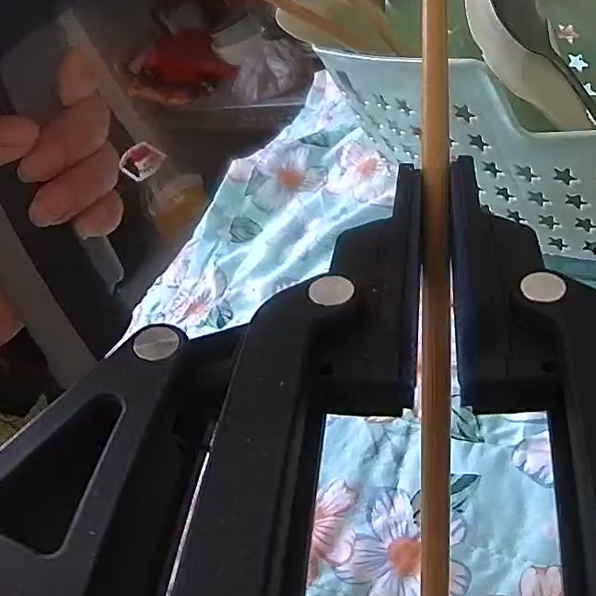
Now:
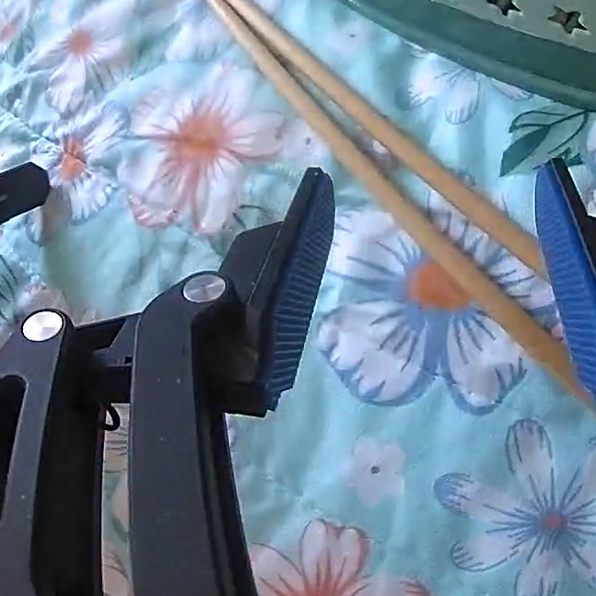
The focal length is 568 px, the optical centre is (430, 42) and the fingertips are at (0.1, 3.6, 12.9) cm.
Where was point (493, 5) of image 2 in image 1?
[588, 250]
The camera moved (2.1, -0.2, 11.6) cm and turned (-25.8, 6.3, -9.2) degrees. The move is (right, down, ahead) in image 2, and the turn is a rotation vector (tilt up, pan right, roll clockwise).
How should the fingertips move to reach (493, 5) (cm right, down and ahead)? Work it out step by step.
In image 1: (588, 250)
Lens distortion: too large to triangulate
Depth ≈ 15.6 cm
Right of the camera = (x − centre x) × depth ÷ focal length = (493 − 430) × 15.6 ÷ 568 = 1.7 cm
Down from the camera = (y − centre y) × depth ÷ focal length = (5 − 42) × 15.6 ÷ 568 = -1.0 cm
From the fingertips = (right, down, depth) − fingertips = (1.7, -1.0, 15.6) − (0.1, 3.6, 12.9) = (1.6, -4.6, 2.7) cm
Between the fingers? no
